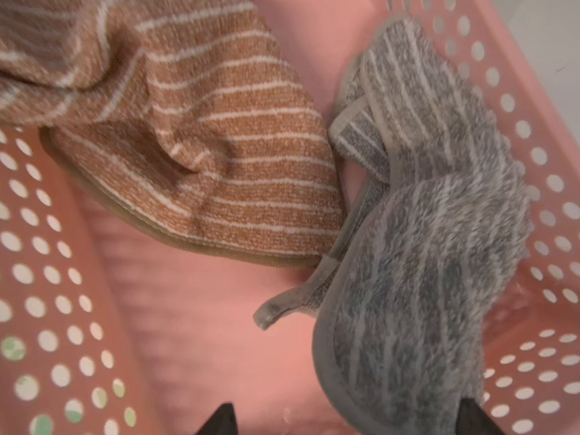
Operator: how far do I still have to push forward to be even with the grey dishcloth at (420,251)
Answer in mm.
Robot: 65
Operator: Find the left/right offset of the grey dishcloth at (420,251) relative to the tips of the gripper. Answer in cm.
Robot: 3.7 right
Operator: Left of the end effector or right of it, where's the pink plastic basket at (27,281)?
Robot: left
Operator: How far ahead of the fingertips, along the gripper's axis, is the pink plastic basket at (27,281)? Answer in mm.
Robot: 53
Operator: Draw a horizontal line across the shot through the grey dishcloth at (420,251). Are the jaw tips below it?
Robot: yes
